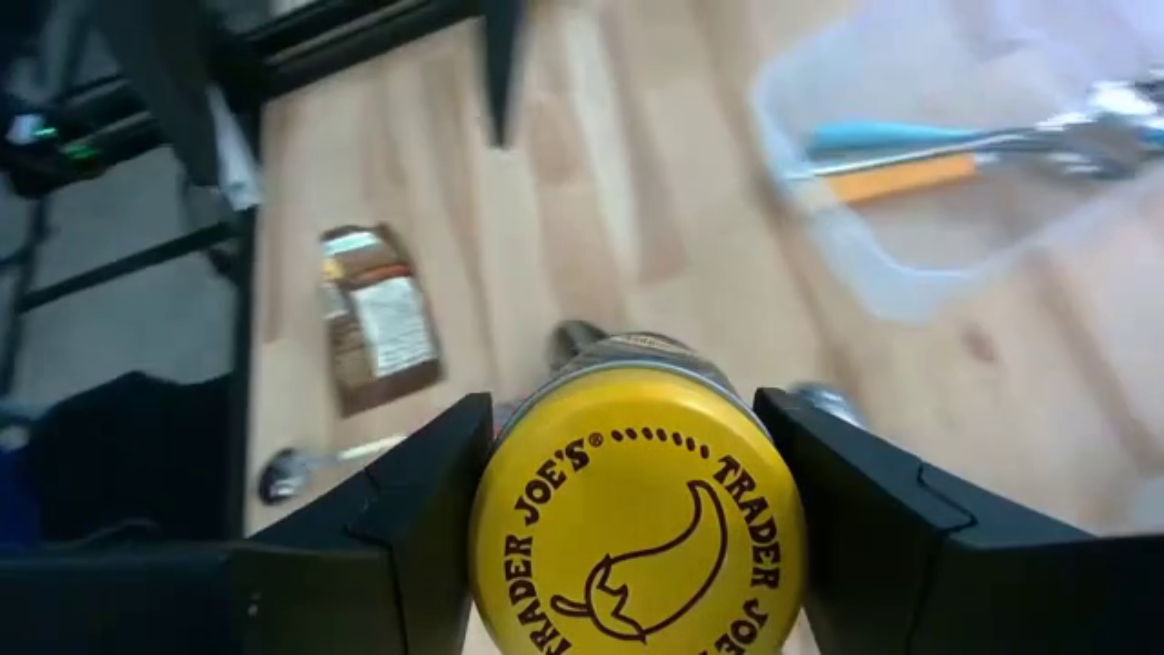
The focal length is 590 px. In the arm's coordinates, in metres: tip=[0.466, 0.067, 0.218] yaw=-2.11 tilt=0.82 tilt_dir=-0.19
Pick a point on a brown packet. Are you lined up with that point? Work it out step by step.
Brown packet: pixel (379, 326)
Where the gripper would land if lowered straight down: (636, 424)
Offset right in the image ~ -0.221 m
Offset up in the image ~ 0.123 m
Image right, in the arm's axes = (cos(yaw), sin(yaw)) = (cos(-2.11), sin(-2.11)) = (-0.513, -0.858)
Image up, in the arm's axes = (-sin(yaw), cos(yaw)) = (0.858, -0.513)
Move = offset right * image right + offset up * image up = -0.221 * (-0.513, -0.858) + 0.123 * (0.858, -0.513) = (0.219, 0.127) m
Goal = tip + move = (0.466, 0.067) + (0.219, 0.127) = (0.685, 0.194) m
Length of the move = sqrt(0.219**2 + 0.127**2) = 0.253 m
Lined up (within 0.02 m)? 0.253 >= 0.02, so no
